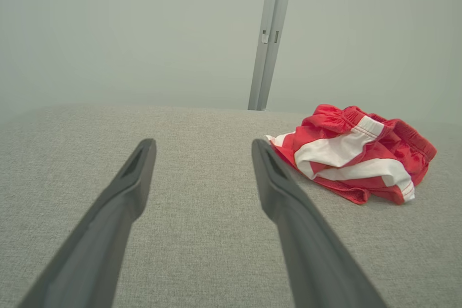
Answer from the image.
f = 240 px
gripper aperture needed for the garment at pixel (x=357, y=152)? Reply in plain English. Approximately 97 mm.
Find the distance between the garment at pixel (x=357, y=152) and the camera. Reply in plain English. It's roughly 265 mm from the lens.
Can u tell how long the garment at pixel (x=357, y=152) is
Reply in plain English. 171 mm or so.
